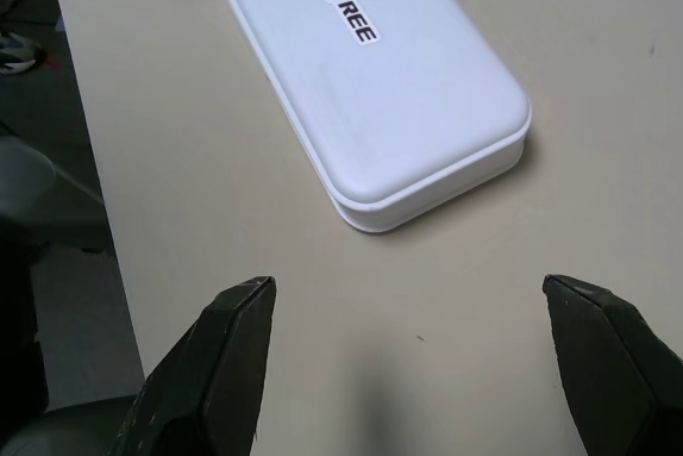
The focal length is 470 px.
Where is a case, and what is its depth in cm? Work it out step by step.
Pixel: (393, 88)
Endpoints: (287, 115), (469, 21)
Apparent size = √((469 - 287)² + (115 - 21)²) = 205 px
Real size ≈ 8.5 cm
Distance = focal length · real size / apparent size = 470 · 8.5 / 205 = 19.5 cm
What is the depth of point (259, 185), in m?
0.21
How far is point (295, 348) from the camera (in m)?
0.18
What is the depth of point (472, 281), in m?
0.18
